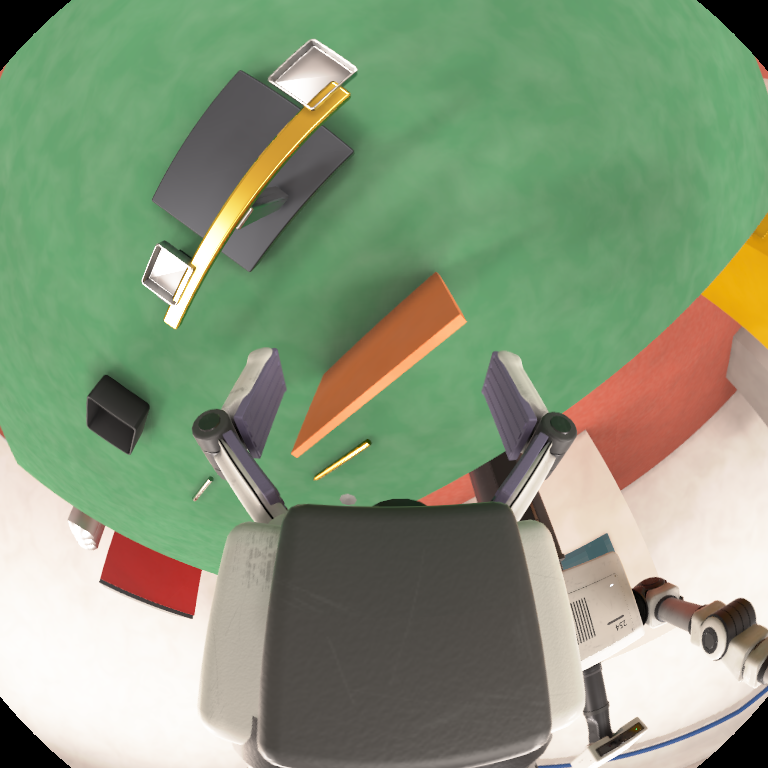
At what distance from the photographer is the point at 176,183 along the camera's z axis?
6.29 inches

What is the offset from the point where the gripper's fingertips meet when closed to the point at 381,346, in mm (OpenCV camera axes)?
(-3, -21, 88)

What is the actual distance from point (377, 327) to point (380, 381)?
0.108 meters

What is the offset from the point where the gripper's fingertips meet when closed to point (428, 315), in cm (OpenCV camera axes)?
(2.9, -3.8, 5.5)

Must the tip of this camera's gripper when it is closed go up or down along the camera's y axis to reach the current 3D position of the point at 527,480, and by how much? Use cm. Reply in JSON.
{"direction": "down", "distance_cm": 3.5}

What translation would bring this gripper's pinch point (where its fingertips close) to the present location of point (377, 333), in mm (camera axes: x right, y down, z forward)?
(-6, -38, 124)

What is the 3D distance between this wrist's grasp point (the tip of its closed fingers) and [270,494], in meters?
0.079

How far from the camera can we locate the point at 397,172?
0.200 m

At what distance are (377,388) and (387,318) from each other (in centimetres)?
10.8

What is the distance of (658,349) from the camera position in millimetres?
1384

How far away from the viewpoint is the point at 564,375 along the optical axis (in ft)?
1.160

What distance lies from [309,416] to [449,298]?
15.0cm

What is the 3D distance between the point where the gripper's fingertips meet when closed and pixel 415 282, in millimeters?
159

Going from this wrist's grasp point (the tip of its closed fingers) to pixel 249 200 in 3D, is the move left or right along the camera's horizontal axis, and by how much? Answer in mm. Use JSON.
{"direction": "left", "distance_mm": 63}

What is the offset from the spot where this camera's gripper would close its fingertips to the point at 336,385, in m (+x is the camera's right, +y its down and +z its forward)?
(-0.040, 0.008, 0.112)

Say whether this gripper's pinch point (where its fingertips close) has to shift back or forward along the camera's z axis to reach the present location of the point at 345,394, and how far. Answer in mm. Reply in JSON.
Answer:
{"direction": "forward", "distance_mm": 76}

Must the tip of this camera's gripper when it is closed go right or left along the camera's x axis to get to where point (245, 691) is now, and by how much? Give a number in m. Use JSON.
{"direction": "left", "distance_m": 0.023}

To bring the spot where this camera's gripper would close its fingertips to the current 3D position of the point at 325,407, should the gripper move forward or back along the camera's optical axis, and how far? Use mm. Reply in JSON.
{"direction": "forward", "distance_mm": 93}

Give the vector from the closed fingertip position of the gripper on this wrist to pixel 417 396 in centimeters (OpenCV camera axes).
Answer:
(4.0, 2.2, 22.1)

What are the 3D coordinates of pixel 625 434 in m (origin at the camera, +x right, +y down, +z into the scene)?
(2.081, 0.435, 1.958)
